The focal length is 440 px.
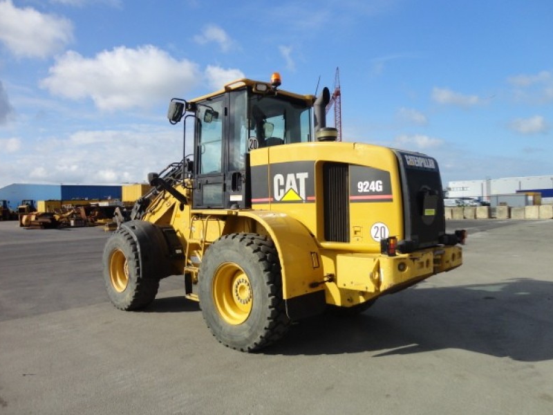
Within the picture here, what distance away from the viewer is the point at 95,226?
101 feet

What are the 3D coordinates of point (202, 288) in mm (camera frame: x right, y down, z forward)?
(-854, 924, 5072)

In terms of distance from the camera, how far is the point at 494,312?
6.37m

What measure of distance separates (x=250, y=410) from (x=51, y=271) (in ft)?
29.3

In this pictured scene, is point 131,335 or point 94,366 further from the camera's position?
point 131,335

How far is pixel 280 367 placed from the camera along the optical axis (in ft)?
14.0

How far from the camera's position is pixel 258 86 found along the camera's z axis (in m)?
5.54

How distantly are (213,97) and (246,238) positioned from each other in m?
2.27

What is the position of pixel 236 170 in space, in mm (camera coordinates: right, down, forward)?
(-512, -468, 5588)

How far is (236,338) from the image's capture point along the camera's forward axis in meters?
4.66

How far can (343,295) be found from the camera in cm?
454

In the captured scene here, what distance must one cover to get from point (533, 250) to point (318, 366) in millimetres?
11971

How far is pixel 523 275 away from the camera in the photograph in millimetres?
9348

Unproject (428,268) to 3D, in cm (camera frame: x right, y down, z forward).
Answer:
(157, 62, 457)

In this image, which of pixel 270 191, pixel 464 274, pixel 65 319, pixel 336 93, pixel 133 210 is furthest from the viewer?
pixel 336 93

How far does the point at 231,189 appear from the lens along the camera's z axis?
5.61 meters

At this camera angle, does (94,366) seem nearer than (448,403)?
No

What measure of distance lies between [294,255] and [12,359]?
3.11m

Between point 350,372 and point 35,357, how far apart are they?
3.24 m

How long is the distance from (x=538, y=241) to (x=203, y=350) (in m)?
15.5

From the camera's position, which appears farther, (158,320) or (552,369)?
(158,320)

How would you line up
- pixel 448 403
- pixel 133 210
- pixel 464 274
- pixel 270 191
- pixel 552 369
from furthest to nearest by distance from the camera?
pixel 464 274 → pixel 133 210 → pixel 270 191 → pixel 552 369 → pixel 448 403

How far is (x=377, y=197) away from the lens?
4.49m
